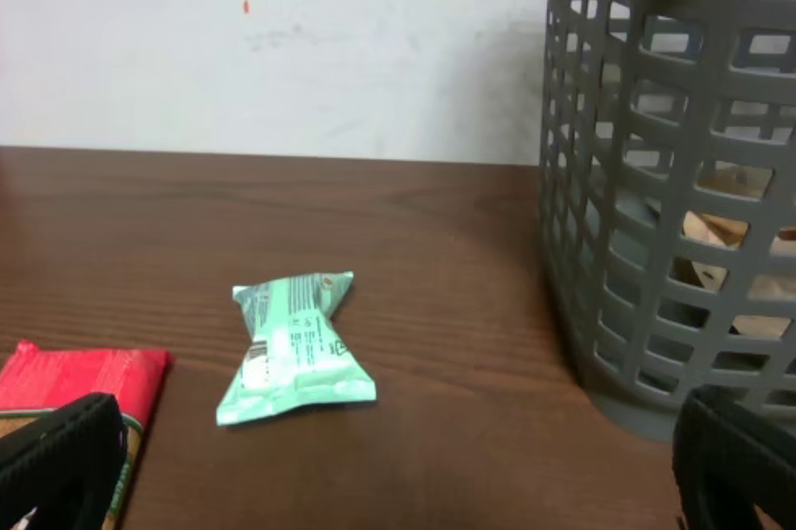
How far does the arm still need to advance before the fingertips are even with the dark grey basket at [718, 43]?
About 11.3 centimetres
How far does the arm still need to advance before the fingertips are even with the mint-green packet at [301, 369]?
About 16.4 centimetres
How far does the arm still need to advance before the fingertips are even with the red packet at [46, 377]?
About 16.1 centimetres
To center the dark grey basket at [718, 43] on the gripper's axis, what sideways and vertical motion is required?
Right 11.5 centimetres / up 5.4 centimetres
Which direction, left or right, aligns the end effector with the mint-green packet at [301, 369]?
Left
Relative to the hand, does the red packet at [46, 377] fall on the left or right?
Left
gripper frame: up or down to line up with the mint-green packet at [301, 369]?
Down
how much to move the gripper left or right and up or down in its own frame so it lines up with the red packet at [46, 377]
Left 18.5 centimetres / down 13.1 centimetres
